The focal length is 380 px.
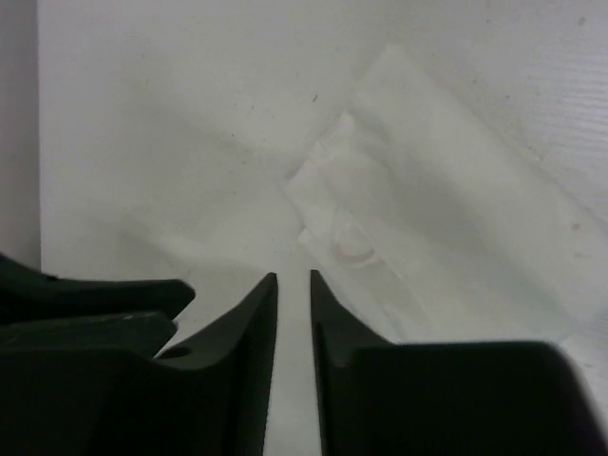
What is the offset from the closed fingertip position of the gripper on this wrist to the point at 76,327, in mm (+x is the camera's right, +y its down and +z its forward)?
(-91, 21, 6)

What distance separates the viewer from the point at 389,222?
0.240 m

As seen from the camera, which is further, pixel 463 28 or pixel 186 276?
pixel 186 276

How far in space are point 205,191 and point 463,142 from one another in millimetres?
208

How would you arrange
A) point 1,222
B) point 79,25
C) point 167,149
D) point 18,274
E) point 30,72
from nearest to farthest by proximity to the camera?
point 18,274, point 167,149, point 79,25, point 30,72, point 1,222

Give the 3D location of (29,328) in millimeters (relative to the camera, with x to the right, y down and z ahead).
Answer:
(-115, 40, 153)

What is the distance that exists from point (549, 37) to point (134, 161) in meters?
0.347

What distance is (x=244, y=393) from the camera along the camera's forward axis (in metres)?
0.070

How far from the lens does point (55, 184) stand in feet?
1.507

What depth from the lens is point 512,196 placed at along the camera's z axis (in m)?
0.201

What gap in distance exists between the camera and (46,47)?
430 mm

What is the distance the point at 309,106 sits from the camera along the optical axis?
10.20 inches

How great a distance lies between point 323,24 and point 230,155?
11.9cm

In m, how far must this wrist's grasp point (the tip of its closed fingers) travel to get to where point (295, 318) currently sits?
0.148

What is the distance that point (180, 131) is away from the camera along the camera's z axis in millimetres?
330

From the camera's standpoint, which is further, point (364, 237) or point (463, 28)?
point (364, 237)

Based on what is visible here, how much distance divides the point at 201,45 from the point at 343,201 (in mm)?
179

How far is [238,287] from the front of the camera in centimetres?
31.7

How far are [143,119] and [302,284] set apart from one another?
0.223 metres

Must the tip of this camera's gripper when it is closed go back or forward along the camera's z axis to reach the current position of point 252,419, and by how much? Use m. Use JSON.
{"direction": "back", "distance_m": 0.071}

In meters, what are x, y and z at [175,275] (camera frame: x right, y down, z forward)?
(-0.125, 0.043, 0.359)

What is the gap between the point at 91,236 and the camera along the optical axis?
42.9 centimetres

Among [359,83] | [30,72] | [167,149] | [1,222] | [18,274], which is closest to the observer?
[18,274]

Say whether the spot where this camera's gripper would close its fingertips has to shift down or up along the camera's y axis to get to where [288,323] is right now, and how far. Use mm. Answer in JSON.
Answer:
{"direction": "down", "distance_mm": 53}

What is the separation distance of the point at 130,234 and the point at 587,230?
383 millimetres

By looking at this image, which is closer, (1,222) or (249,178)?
(249,178)

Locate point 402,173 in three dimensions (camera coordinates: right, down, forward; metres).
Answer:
(0.060, -0.036, 0.231)
